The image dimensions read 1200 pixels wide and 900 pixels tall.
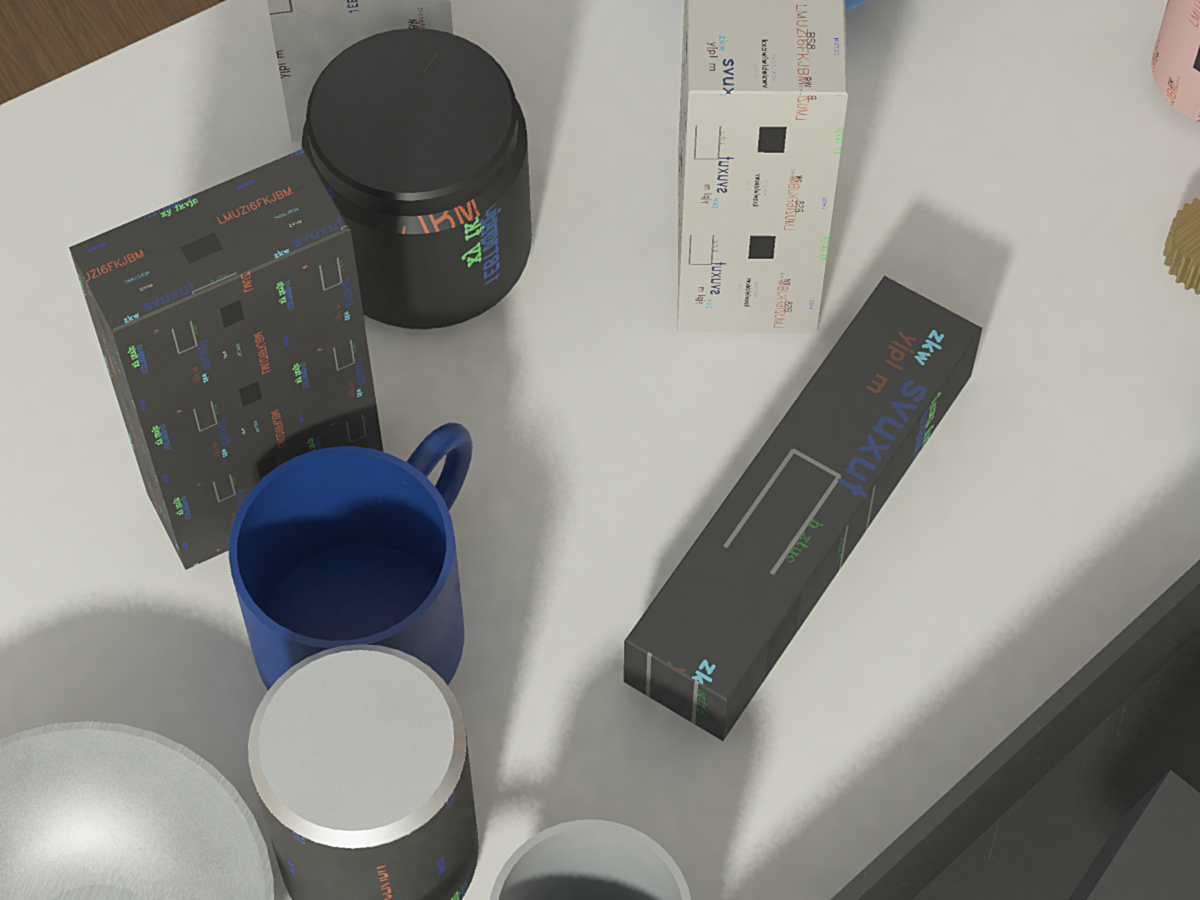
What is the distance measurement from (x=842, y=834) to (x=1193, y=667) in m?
0.153

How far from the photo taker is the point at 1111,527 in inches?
42.35

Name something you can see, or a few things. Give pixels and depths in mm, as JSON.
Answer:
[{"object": "can", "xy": [365, 778], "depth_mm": 907}, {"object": "box", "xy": [758, 161], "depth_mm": 1011}]

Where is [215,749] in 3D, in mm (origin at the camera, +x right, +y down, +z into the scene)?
(-146, 114, 1031)

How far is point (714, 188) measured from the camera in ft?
3.369

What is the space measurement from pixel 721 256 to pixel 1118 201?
7.60 inches

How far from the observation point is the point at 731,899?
1.002 metres

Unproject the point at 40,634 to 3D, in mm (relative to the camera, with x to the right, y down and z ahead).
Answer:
(-218, 72, 1054)

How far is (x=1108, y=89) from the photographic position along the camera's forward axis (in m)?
1.178

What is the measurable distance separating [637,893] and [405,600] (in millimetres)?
156

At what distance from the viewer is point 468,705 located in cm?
103.9

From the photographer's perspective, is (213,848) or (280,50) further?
(280,50)

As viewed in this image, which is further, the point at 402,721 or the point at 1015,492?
the point at 1015,492

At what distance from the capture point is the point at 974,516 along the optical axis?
42.45 inches

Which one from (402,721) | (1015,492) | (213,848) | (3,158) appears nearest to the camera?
(402,721)

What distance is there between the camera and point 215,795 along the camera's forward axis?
0.976 meters

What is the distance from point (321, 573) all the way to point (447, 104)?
0.190 m

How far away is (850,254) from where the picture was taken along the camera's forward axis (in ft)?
3.733
